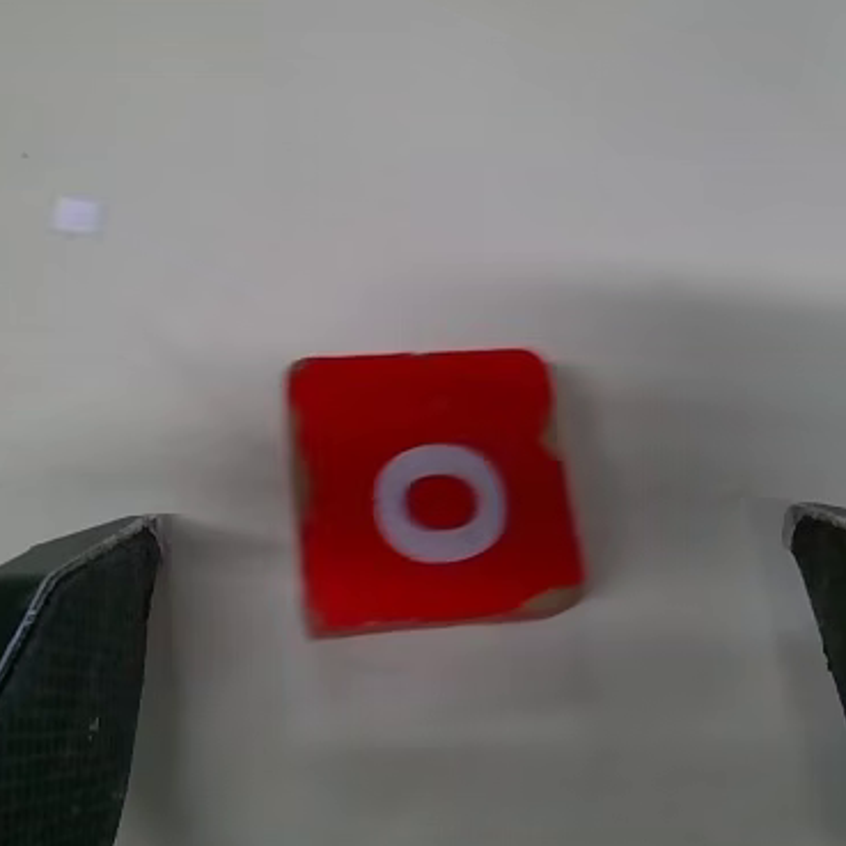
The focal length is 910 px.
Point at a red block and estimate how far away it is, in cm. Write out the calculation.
Location: (427, 468)
Endpoints: (423, 353), (447, 623)
Size in pixels = √((447 - 423)² + (623 - 353)²) = 271 px
Real size ≈ 3.1 cm
Depth = focal length × real size / size in pixels = 910 × 3.1 / 271 = 10.4 cm
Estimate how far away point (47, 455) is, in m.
0.10
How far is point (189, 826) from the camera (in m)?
0.09
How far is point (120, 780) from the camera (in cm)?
8.3
